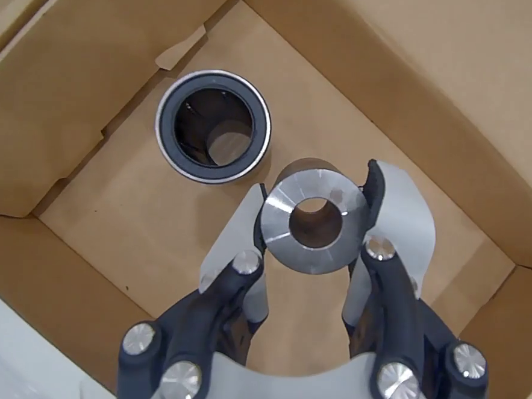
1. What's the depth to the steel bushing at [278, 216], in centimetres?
10.5 centimetres.
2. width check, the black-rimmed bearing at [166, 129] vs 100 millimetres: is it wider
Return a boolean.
False
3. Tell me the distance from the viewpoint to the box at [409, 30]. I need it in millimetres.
131 millimetres.
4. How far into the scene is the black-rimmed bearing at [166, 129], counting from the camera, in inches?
5.0 inches.
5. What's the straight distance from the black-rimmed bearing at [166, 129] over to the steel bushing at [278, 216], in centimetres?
6.7 centimetres.
